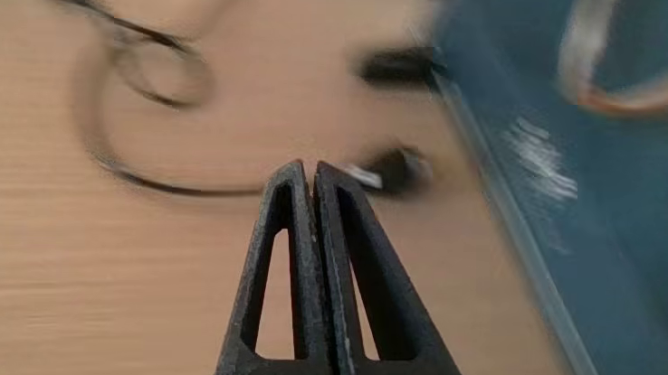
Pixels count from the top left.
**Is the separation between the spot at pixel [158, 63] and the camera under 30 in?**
Yes

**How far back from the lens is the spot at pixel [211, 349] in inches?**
About 10.0 in from the camera.

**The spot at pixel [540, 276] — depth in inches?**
Maybe 13.1 in.

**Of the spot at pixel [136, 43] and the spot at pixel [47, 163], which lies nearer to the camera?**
the spot at pixel [47, 163]

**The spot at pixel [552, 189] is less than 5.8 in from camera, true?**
No

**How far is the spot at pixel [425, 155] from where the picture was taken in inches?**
Approximately 14.9 in.

